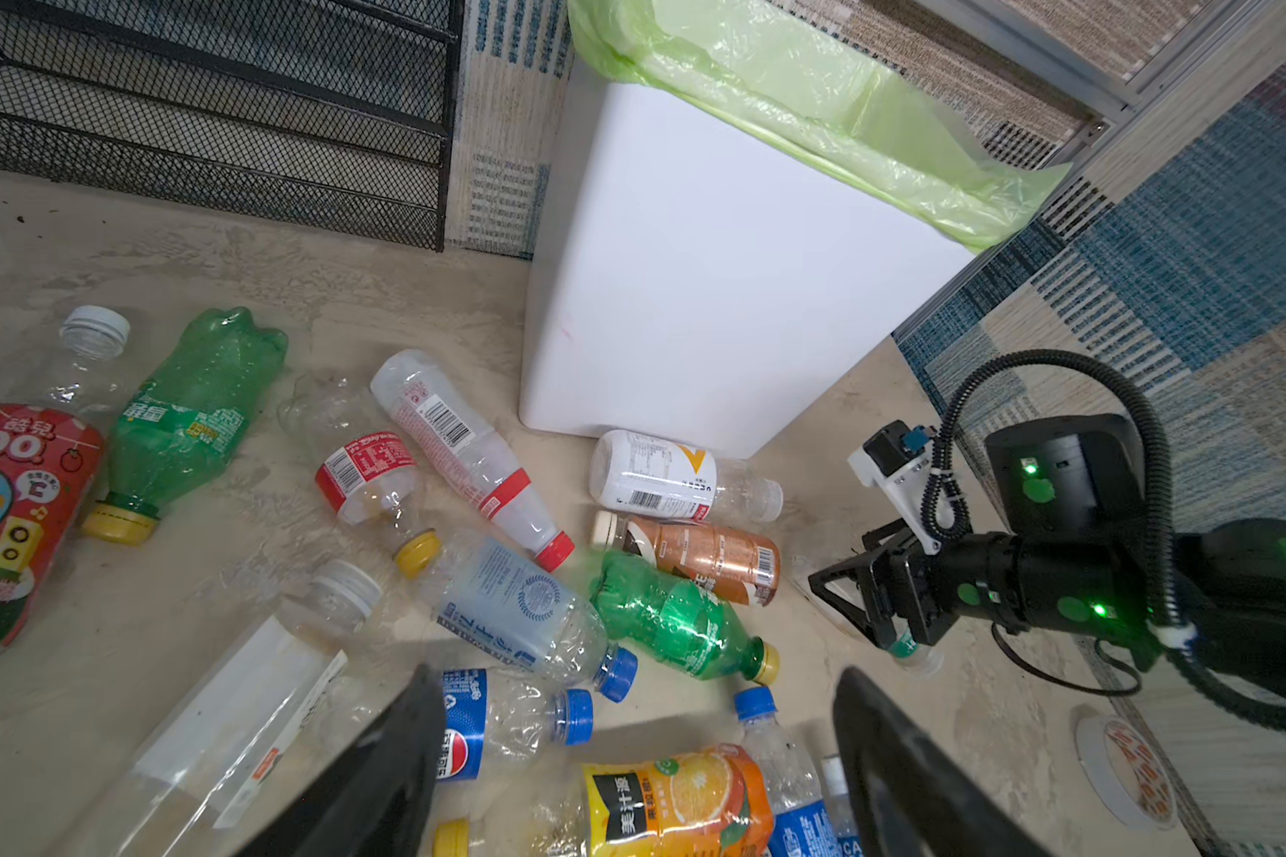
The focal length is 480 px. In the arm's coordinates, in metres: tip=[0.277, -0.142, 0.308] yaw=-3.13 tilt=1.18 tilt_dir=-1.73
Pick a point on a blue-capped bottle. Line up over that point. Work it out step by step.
Blue-capped bottle: pixel (499, 722)
Where the gripper would land: (470, 789)
Gap right in the image ≈ 0.003 m
Gap up in the image ≈ 0.027 m
Image right, in the arm's axes = (cos(yaw), sin(yaw)) = (cos(-3.13), sin(-3.13)) = (-1.000, -0.012)
Image up, in the arm's axes = (-sin(yaw), cos(yaw)) = (0.012, -1.000)
Move = gap right × image right + gap up × image up = 0.003 × (-1.000, -0.012) + 0.027 × (0.012, -1.000) = (-0.003, -0.027) m
Target = tip + move = (0.277, -0.142) + (-0.003, -0.027) = (0.274, -0.169) m
Length of the move = √((-0.003)² + (-0.027)²) = 0.027 m
Lined up to begin with (within 0.02 m)? 0.027 ≥ 0.02, so no
